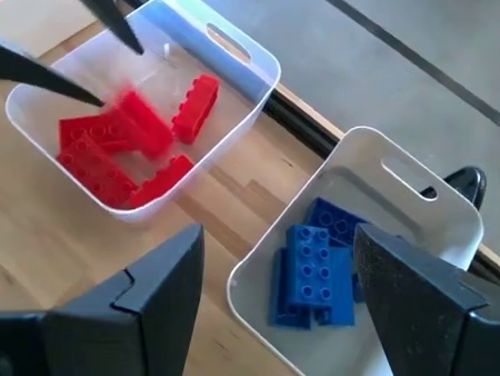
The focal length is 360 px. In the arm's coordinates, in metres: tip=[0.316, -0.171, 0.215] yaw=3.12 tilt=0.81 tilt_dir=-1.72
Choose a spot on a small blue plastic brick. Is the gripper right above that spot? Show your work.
Small blue plastic brick: pixel (307, 238)
Where the gripper would land: (226, 309)
Error right in the picture ≈ 0.063 m
Error up in the picture ≈ 0.052 m
Picture right, in the arm's axes = (cos(yaw), sin(yaw)) = (cos(3.12), sin(3.12)) = (-1.000, 0.022)
Picture up, in the arm's axes = (-sin(yaw), cos(yaw)) = (-0.022, -1.000)
Move = error right * picture right + error up * picture up = 0.063 * (-1.000, 0.022) + 0.052 * (-0.022, -1.000) = (-0.064, -0.051) m
New position = tip + move = (0.316, -0.171) + (-0.064, -0.051) = (0.252, -0.222) m
Distance to move = sqrt((-0.064)^2 + (-0.051)^2) = 0.082 m
Lined up (within 0.02 m)? 0.082 >= 0.02, so no
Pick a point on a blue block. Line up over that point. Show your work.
Blue block: pixel (290, 316)
Where the gripper would land: (226, 309)
Error right in the picture ≈ 0.051 m
Error up in the picture ≈ -0.007 m
Picture right, in the arm's axes = (cos(yaw), sin(yaw)) = (cos(3.12), sin(3.12)) = (-1.000, 0.022)
Picture up, in the arm's axes = (-sin(yaw), cos(yaw)) = (-0.022, -1.000)
Move = error right * picture right + error up * picture up = 0.051 * (-1.000, 0.022) + (-0.007) * (-0.022, -1.000) = (-0.051, 0.008) m
New position = tip + move = (0.316, -0.171) + (-0.051, 0.008) = (0.265, -0.163) m
Distance to move = sqrt((-0.051)^2 + 0.008^2) = 0.052 m
Lined up to begin with (within 0.02 m)? 0.052 >= 0.02, so no
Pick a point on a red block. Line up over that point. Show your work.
Red block: pixel (196, 107)
Where the gripper would land: (226, 309)
Error right in the picture ≈ -0.038 m
Error up in the picture ≈ 0.180 m
Picture right, in the arm's axes = (cos(yaw), sin(yaw)) = (cos(3.12), sin(3.12)) = (-1.000, 0.022)
Picture up, in the arm's axes = (-sin(yaw), cos(yaw)) = (-0.022, -1.000)
Move = error right * picture right + error up * picture up = -0.038 * (-1.000, 0.022) + 0.180 * (-0.022, -1.000) = (0.034, -0.181) m
New position = tip + move = (0.316, -0.171) + (0.034, -0.181) = (0.350, -0.352) m
Distance to move = sqrt(0.034^2 + (-0.181)^2) = 0.184 m
Lined up to begin with (within 0.02 m)? 0.184 >= 0.02, so no
